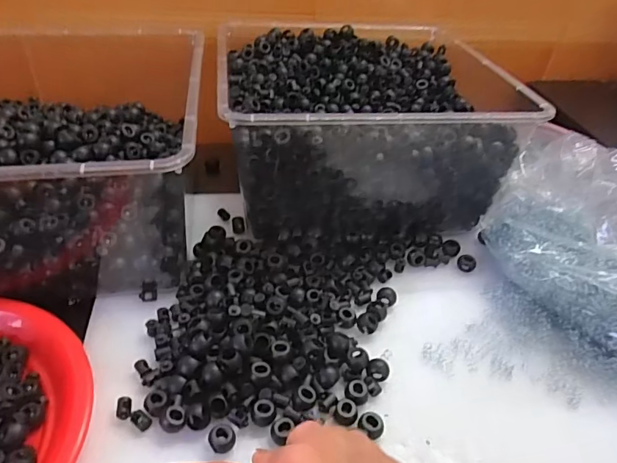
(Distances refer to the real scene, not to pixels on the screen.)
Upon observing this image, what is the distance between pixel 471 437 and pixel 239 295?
0.204m

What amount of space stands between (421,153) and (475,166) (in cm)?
6.1

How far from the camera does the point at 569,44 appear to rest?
0.844 m

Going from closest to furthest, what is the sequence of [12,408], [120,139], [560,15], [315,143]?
[12,408] → [315,143] → [120,139] → [560,15]

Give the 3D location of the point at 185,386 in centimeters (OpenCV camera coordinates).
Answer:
(-8.6, 10.9, 33.6)

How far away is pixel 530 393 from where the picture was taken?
0.362 metres

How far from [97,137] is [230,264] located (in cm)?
17.6

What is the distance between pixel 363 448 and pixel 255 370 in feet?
0.374

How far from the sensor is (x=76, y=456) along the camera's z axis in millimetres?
299

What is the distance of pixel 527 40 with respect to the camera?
0.889 m

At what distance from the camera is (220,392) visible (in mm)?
332

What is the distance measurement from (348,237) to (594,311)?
215 mm

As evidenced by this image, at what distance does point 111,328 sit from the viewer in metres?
0.380

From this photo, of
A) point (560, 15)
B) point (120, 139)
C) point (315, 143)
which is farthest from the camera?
point (560, 15)

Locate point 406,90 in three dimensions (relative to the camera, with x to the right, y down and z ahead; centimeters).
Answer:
(11.6, -16.7, 56.7)

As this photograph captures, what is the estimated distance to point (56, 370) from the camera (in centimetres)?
34.8

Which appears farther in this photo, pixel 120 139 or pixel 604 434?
pixel 120 139

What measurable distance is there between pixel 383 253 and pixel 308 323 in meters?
0.121

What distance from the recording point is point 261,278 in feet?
1.371

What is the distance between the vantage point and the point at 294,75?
21.45 inches

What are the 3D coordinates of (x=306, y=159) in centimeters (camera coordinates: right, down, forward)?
(-0.2, -6.2, 41.7)

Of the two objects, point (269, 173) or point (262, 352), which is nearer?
point (262, 352)

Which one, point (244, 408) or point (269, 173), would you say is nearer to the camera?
point (244, 408)
